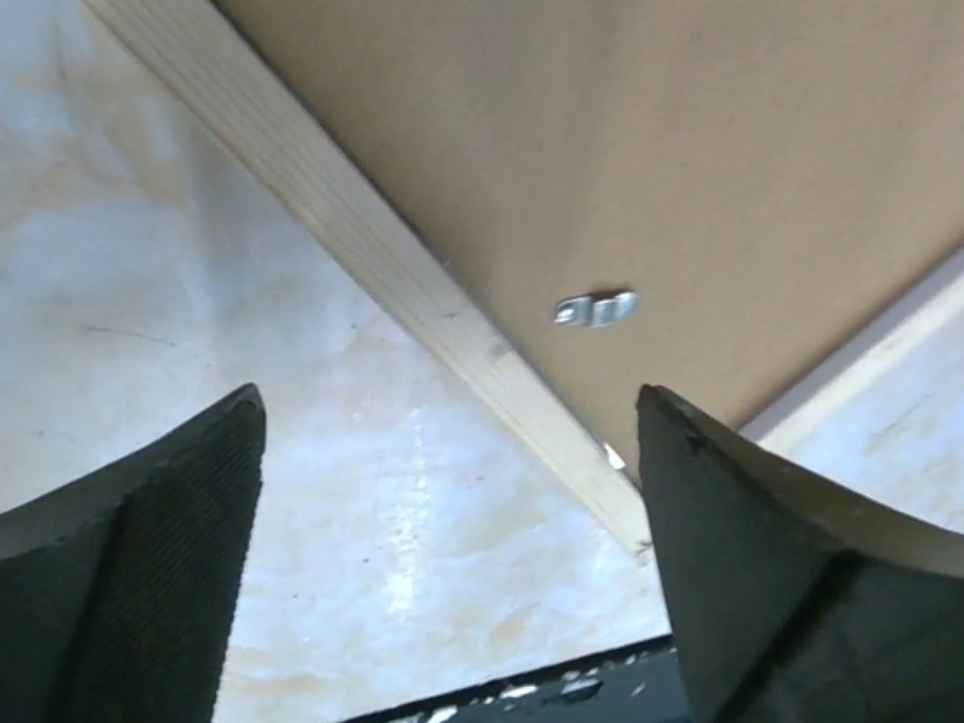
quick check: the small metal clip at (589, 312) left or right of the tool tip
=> Right.
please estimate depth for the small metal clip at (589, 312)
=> About 19.5cm.
